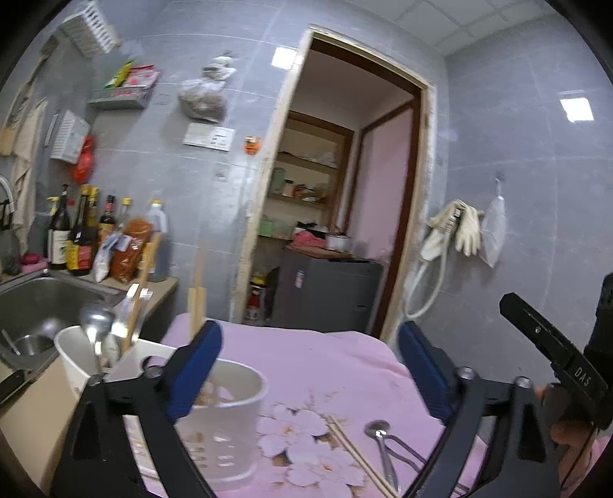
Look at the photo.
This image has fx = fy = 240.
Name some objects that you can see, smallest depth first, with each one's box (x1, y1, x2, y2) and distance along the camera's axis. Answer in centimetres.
wooden chopstick: [121, 232, 162, 355], 17.6 cm
brown food bag: [110, 218, 153, 283], 53.0 cm
clear plastic jug: [145, 200, 171, 282], 61.3 cm
white rubber glove: [455, 205, 480, 257], 74.6 cm
gray refrigerator: [267, 249, 382, 333], 130.3 cm

